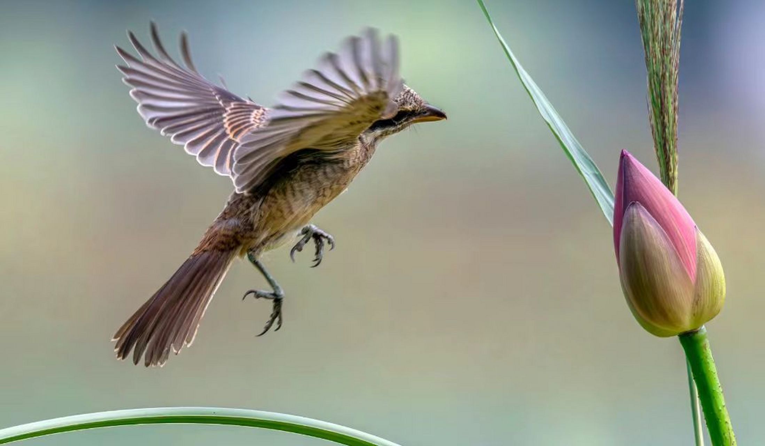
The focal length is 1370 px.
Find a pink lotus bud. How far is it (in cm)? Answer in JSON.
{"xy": [662, 255], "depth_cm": 64.6}
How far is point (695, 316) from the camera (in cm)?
64.0
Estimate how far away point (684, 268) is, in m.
0.646
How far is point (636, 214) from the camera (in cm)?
64.9
